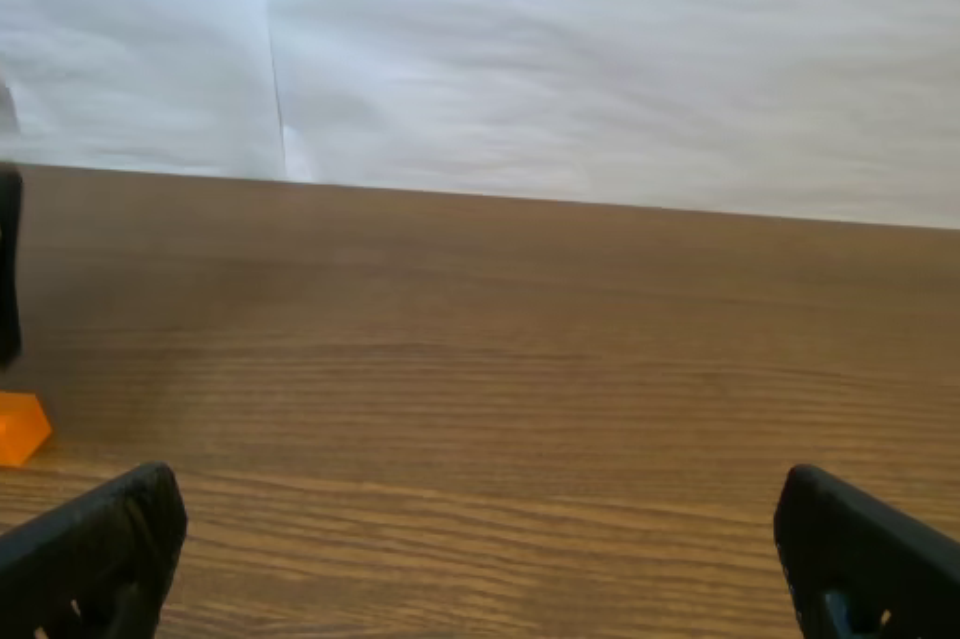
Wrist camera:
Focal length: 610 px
Question: Is the gripper going to be short of the orange cube even after moving 0.095 m in the direction it points?
Answer: yep

Question: In which lateral direction, left or right, does the orange cube sit relative to the gripper?
Answer: left

